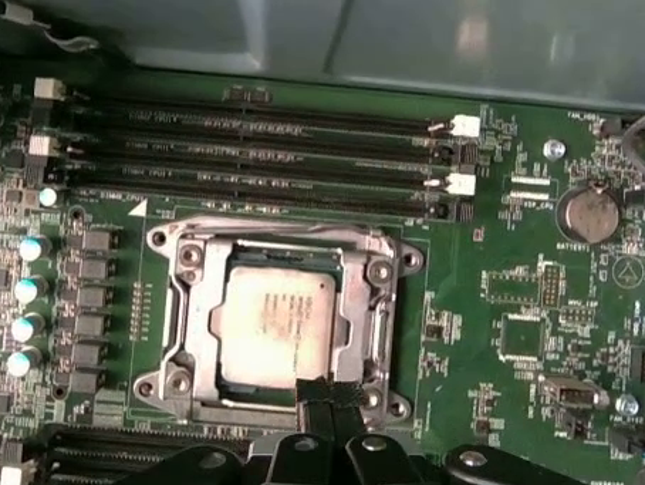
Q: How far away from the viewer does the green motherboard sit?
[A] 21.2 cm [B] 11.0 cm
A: [A] 21.2 cm
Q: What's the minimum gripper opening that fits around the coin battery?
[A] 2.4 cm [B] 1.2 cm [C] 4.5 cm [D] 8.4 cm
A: [A] 2.4 cm
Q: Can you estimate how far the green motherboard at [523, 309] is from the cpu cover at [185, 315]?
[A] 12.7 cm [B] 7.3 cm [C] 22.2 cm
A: [A] 12.7 cm
